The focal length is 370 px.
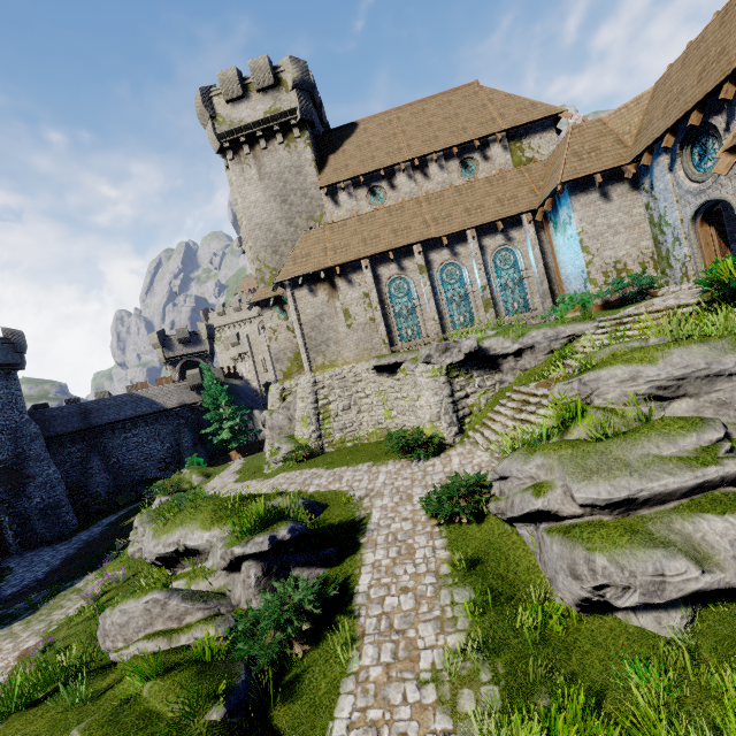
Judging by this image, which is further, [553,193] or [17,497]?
[17,497]

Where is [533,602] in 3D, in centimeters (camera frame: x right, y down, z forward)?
(304, 430, 677)

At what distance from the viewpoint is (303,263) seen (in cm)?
2164

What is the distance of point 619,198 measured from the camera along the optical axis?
16.7 meters

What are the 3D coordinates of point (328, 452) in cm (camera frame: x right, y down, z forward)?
(-214, 456, 1986)

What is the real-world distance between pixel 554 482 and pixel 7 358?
39.8m

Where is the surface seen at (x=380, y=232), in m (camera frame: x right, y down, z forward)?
(0.70, -7.87, 21.44)

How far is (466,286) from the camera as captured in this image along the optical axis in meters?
20.4

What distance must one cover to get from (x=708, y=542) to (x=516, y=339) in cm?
1115

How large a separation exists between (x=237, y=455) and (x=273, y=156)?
2597 centimetres

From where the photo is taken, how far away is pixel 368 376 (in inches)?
810

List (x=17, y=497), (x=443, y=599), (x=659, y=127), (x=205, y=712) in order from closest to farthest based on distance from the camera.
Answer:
(x=205, y=712) → (x=443, y=599) → (x=659, y=127) → (x=17, y=497)

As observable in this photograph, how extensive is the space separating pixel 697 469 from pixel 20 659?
20235 mm

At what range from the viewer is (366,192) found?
2402 centimetres

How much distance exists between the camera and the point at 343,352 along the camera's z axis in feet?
70.9

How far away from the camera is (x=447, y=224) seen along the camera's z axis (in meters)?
20.5

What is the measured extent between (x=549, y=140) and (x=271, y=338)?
2149 centimetres

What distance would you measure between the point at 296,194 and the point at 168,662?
2473cm

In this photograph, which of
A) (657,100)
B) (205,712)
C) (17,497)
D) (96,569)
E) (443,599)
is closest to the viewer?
(205,712)

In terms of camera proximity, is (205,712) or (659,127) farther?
(659,127)

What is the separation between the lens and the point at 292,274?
70.2ft

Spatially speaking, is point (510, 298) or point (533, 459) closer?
point (533, 459)

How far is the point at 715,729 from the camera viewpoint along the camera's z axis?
4262mm
